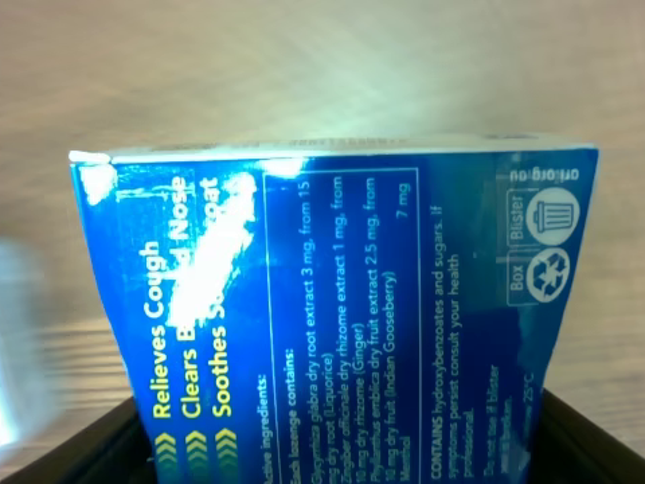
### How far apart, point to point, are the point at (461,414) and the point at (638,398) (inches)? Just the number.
8.6

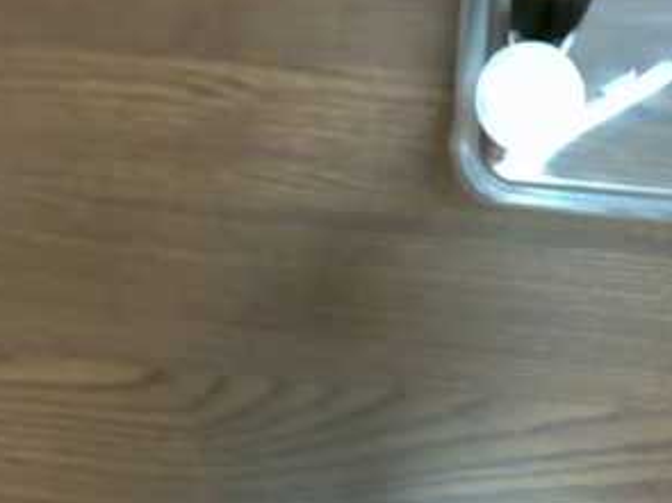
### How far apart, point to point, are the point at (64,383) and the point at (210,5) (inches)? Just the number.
8.4

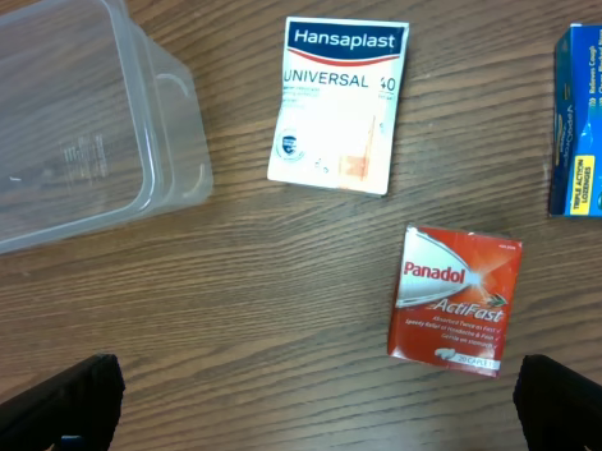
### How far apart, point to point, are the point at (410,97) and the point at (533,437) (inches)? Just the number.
9.5

